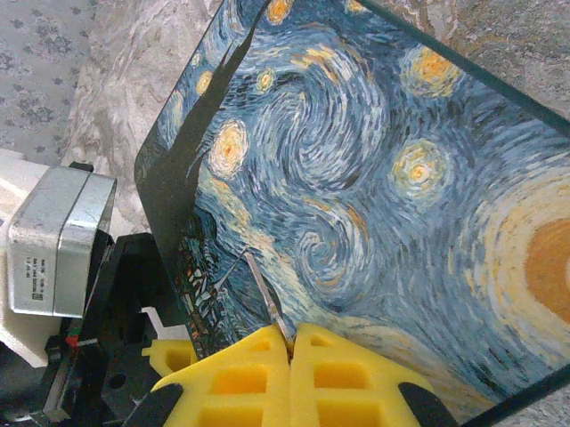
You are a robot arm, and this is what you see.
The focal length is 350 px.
Prompt: Which has more distance from the camera: the spot at x=248, y=290 or the spot at x=404, y=390?
Response: the spot at x=248, y=290

Prompt: In the actual world, the key at x=265, y=298 is how far from the spot at x=20, y=210 (cm)?
Response: 8.4 centimetres

Prompt: distance from camera to the key at x=265, y=298 (cm)?
Response: 10.7 centimetres

Prompt: What is the depth value of the spot at x=386, y=266 (cm)?
Response: 8.7 centimetres

Prompt: The silvery fitting at x=56, y=238 is how far from the camera (cm)?
Response: 11.0 centimetres

Prompt: So how far away from us is the spot at x=335, y=313 in this picture (cm)?
Response: 9.3 centimetres

